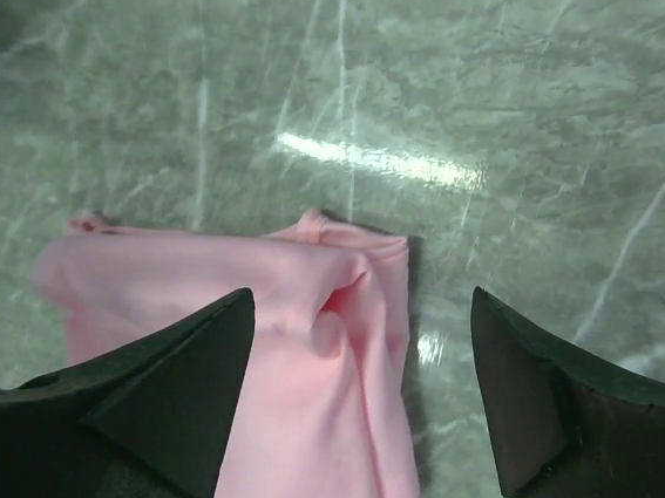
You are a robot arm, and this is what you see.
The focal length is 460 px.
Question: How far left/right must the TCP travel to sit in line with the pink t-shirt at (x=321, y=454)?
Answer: 0.02 m left

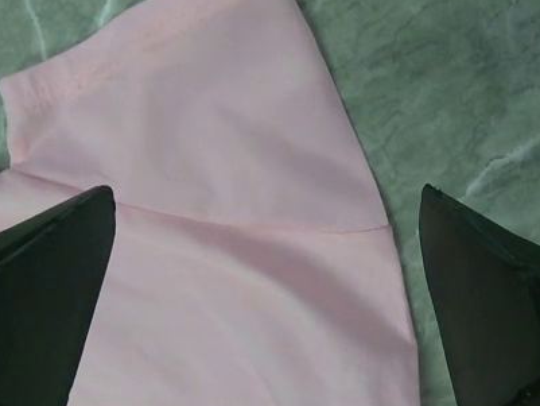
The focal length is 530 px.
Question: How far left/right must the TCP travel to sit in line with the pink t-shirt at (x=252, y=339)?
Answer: 0.01 m left

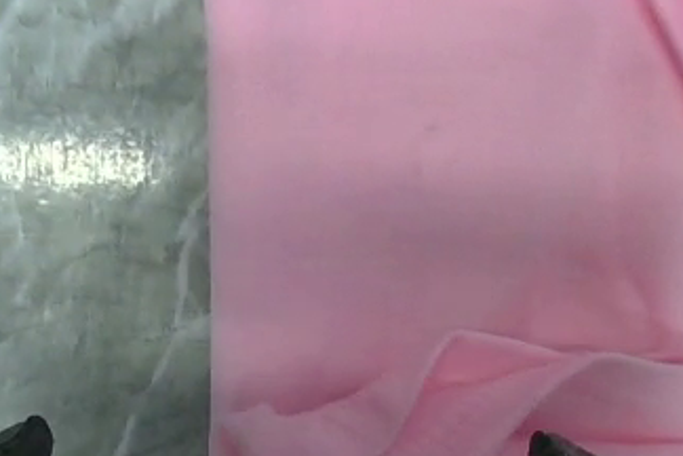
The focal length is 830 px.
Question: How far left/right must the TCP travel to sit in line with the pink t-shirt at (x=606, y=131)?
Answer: 0.07 m right

